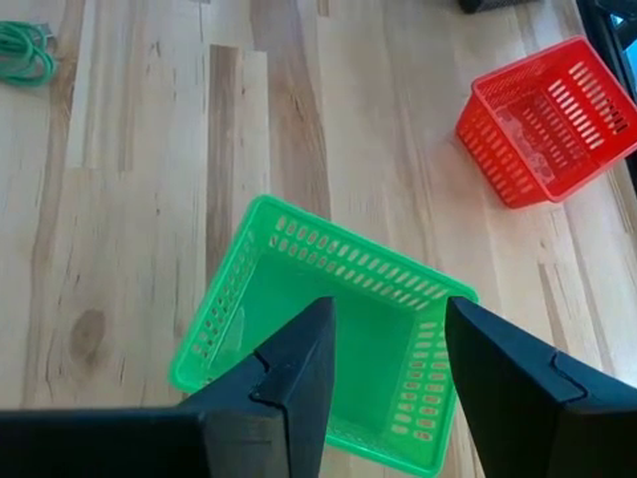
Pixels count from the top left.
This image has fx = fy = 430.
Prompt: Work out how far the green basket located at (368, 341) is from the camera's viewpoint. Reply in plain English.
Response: Roughly 29.3 cm from the viewpoint.

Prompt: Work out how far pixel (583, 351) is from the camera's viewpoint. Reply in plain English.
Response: Roughly 33.7 cm from the viewpoint.

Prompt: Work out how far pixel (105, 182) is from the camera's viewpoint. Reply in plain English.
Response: Roughly 29.0 cm from the viewpoint.

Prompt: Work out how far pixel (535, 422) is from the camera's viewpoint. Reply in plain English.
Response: Roughly 6.1 cm from the viewpoint.

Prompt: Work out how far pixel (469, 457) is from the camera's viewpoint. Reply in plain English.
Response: Roughly 28.9 cm from the viewpoint.

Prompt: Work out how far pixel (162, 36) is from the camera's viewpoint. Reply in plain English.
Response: Roughly 33.4 cm from the viewpoint.

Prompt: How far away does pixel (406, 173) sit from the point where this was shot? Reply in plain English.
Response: Roughly 34.9 cm.

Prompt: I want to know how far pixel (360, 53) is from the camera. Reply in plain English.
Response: Maybe 37.6 cm.

